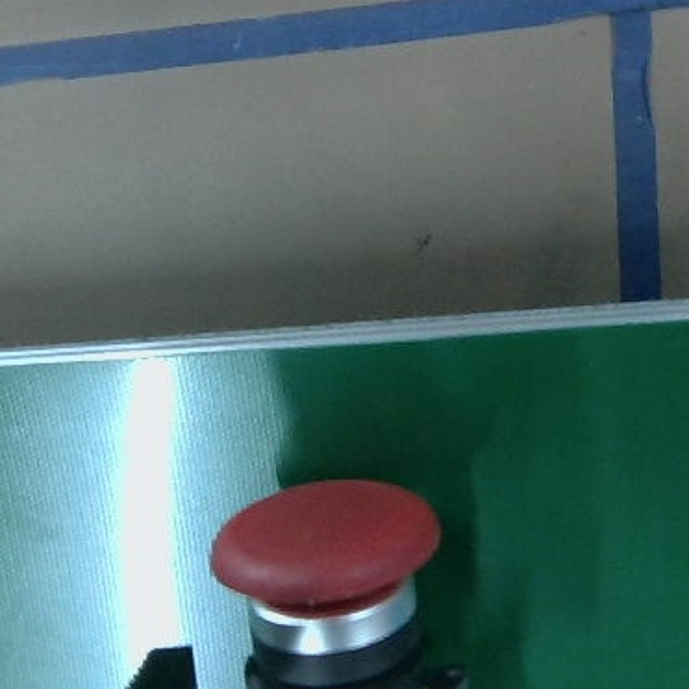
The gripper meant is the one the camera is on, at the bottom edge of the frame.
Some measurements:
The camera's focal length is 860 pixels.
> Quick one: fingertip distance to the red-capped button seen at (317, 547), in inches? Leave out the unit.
1.6
